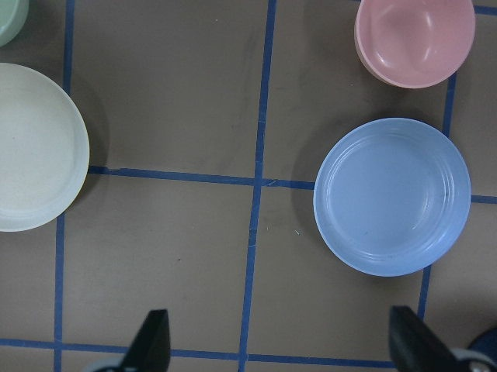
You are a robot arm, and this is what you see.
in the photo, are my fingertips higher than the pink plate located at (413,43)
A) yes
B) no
B)
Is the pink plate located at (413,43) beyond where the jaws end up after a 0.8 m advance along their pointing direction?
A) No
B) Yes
A)
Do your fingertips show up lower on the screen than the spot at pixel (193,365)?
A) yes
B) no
B)
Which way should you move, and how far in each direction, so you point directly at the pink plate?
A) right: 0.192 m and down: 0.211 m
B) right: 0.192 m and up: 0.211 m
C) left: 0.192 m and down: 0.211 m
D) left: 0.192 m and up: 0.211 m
B)
